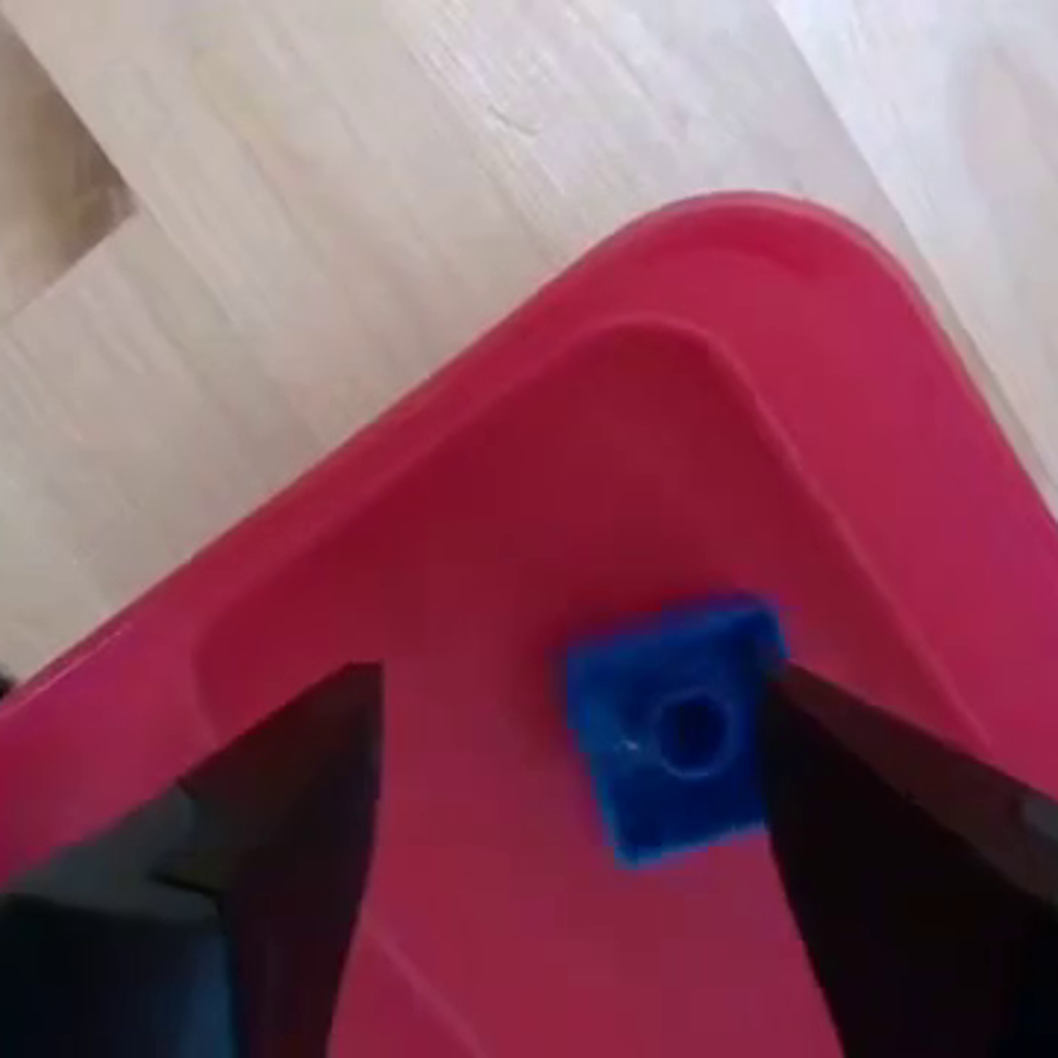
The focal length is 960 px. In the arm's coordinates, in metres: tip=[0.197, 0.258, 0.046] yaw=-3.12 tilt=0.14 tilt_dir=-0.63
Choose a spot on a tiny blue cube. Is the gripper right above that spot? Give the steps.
Tiny blue cube: pixel (677, 724)
Spot straight below the gripper: (577, 564)
Gap right in the picture ≈ 0.016 m
Gap up in the picture ≈ -0.018 m
Picture right, in the arm's axes = (cos(yaw), sin(yaw)) = (cos(-3.12), sin(-3.12)) = (-1.000, -0.022)
Picture up, in the arm's axes = (-sin(yaw), cos(yaw)) = (0.022, -1.000)
Move = gap right × picture right + gap up × picture up = 0.016 × (-1.000, -0.022) + (-0.018) × (0.022, -1.000) = (-0.016, 0.018) m
Target = tip + move = (0.197, 0.258) + (-0.016, 0.018) = (0.181, 0.276) m
Distance to move = √((-0.016)² + 0.018²) = 0.024 m
Lined up (within 0.02 m)? 0.024 ≥ 0.02, so no
